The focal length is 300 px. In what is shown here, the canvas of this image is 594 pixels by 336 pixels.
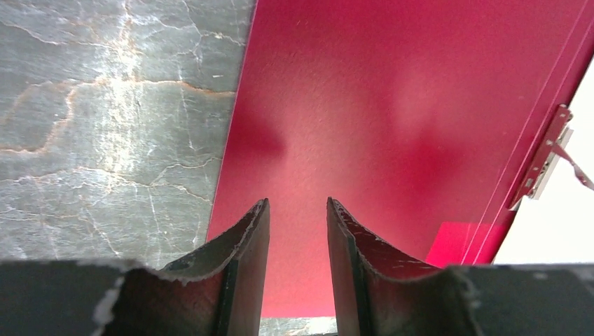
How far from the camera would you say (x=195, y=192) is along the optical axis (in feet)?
0.583

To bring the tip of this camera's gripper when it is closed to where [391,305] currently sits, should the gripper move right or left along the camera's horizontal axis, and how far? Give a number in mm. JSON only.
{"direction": "right", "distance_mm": 17}

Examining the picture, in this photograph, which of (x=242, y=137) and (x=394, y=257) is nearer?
(x=394, y=257)

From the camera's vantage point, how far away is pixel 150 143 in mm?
161

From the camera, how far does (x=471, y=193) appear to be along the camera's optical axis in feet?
0.839

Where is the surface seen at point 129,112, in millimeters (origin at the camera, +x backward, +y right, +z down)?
(-152, -87, -29)

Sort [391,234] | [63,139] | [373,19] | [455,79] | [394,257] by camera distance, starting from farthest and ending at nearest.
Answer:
[391,234] → [455,79] → [373,19] → [63,139] → [394,257]

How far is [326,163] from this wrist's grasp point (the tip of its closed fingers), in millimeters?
58

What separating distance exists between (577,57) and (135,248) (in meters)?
0.352

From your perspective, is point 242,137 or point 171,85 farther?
point 242,137

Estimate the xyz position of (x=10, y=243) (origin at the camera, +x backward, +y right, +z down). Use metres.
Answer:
(-0.155, -0.150, 0.038)

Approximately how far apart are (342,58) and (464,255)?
219 mm

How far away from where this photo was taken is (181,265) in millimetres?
73

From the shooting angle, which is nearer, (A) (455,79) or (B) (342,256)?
(B) (342,256)

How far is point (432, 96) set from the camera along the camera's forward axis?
0.686 feet

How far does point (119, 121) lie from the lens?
0.499ft

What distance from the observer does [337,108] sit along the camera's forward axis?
18.9 centimetres

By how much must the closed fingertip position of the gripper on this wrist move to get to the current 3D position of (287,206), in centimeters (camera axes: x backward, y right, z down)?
(-5.2, -0.8, 0.7)

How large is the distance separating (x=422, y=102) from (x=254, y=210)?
0.145 meters

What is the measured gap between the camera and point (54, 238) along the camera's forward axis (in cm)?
16.1

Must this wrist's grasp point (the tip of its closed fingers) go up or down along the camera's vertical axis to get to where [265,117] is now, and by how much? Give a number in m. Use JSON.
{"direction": "up", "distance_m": 0.049}

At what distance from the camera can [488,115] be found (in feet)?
0.760

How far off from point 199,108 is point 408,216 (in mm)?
174

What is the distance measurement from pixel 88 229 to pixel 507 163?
0.309 meters

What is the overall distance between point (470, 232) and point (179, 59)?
0.887ft

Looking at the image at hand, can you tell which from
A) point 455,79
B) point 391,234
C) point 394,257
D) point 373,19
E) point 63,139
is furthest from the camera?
point 391,234

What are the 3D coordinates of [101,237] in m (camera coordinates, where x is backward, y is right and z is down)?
(-0.169, -0.113, 0.038)
